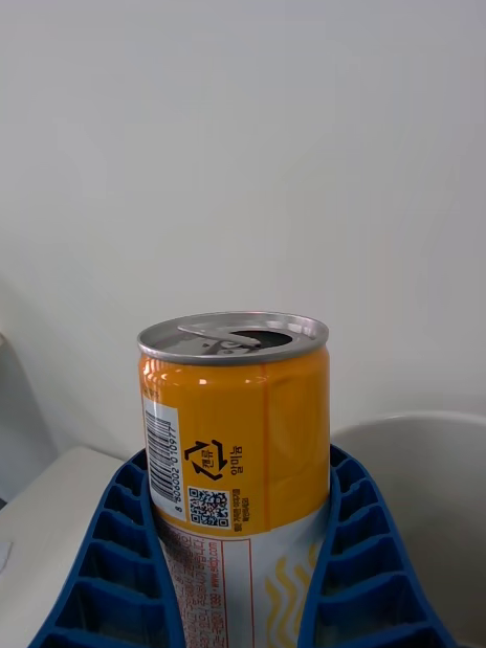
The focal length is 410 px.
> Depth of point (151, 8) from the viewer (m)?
Close to 0.275 meters.
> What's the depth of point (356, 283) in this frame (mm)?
Approximately 296 millimeters.
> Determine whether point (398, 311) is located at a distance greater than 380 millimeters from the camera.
no
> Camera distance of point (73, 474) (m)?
It's about 0.717 meters away.
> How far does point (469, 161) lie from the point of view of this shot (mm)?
Approximately 224 millimeters.
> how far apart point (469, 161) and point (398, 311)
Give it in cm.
Somewhere around 10.6 centimeters.
